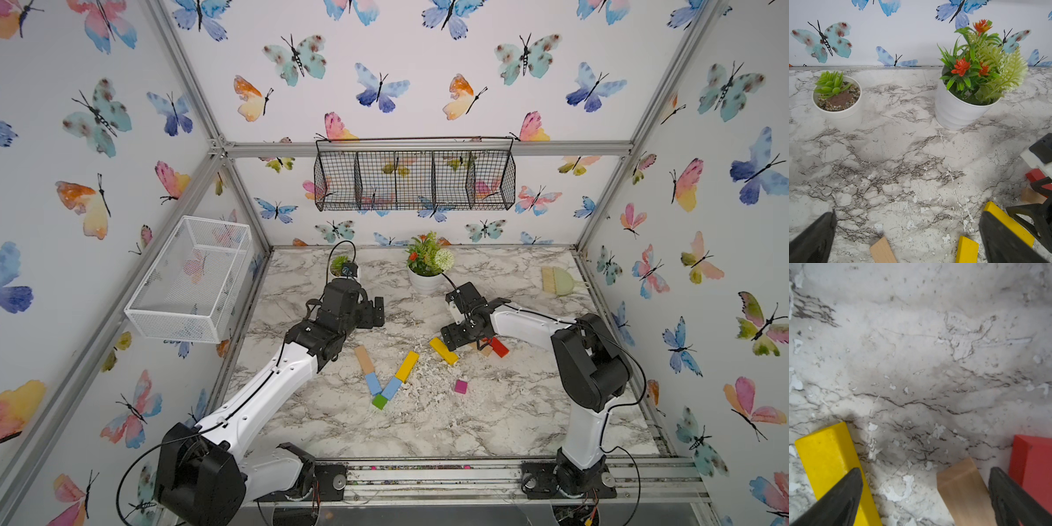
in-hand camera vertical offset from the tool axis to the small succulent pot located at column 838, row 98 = 1.7 centimetres up
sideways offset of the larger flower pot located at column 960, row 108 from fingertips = 11.0 centimetres right
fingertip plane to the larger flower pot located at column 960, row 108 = 21.5 centimetres
